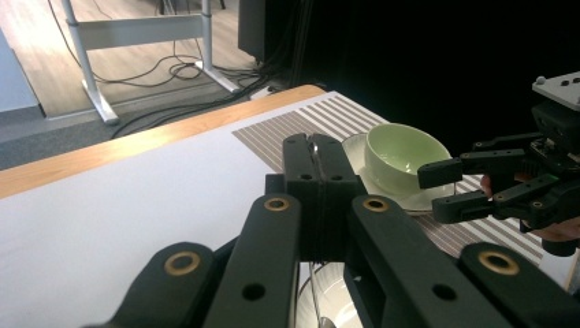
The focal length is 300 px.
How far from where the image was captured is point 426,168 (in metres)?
0.288

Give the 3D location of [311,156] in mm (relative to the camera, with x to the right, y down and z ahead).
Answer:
(8, -2, 105)

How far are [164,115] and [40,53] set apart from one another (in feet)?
3.791

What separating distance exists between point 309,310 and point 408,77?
1.290 meters

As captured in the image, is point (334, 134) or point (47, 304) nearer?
point (47, 304)

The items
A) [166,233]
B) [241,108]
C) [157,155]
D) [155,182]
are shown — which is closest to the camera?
[166,233]

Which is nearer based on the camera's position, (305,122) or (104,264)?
(104,264)

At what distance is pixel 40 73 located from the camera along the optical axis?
1.810 metres

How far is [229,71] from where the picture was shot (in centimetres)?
218.6

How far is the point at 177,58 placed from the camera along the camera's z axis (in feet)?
7.394

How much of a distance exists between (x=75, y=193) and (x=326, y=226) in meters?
0.395

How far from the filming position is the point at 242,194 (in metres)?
0.406

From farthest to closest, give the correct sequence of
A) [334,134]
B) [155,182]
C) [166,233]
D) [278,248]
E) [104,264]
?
[334,134]
[155,182]
[166,233]
[104,264]
[278,248]

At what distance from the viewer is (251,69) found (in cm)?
227.9

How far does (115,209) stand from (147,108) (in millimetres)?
1502

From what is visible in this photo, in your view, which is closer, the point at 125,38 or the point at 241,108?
the point at 241,108

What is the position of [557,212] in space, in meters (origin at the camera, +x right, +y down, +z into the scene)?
(0.190, 0.035, 0.207)

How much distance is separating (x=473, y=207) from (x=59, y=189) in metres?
0.457

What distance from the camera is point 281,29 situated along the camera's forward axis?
1800 millimetres

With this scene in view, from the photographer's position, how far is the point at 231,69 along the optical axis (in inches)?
87.92

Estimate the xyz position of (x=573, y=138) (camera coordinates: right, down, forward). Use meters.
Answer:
(0.199, -0.017, 0.205)

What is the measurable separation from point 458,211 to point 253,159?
0.304 m

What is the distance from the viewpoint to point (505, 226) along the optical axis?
0.424m
